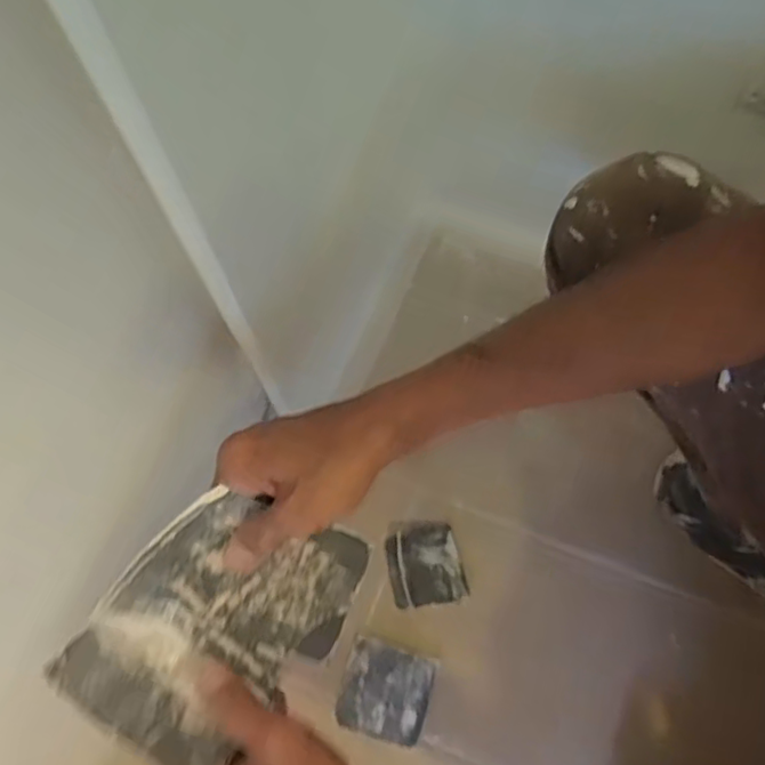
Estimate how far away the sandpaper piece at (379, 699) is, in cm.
62.9
